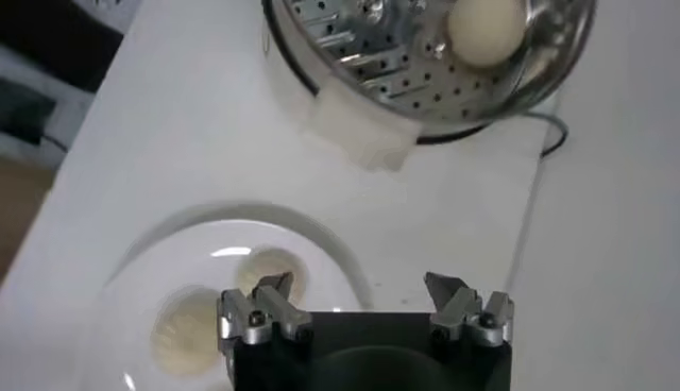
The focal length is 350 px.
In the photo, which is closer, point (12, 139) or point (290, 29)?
point (290, 29)

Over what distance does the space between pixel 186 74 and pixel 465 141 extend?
39.1 centimetres

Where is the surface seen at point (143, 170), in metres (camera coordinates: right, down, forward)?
(-0.234, -0.034, 0.409)

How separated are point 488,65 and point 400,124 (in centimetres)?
14.3

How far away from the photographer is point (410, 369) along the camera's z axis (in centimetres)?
12.7

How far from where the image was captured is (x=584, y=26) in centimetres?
30.1

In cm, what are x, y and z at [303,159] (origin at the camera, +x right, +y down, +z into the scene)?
(-5.3, -5.2, 45.9)

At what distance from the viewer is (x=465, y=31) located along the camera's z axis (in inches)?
13.05

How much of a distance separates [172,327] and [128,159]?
197 millimetres

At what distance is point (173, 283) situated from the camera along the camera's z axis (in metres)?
0.40

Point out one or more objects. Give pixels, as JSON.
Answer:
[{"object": "steamer", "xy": [342, 67]}]

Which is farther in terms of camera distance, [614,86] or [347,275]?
[614,86]

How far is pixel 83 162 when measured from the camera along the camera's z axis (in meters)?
0.39

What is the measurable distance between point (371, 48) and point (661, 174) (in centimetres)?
60.1

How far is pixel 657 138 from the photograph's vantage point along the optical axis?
609 millimetres

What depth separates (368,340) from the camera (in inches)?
5.72

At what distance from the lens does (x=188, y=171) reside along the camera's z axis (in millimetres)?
422

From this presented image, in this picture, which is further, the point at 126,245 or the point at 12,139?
the point at 12,139
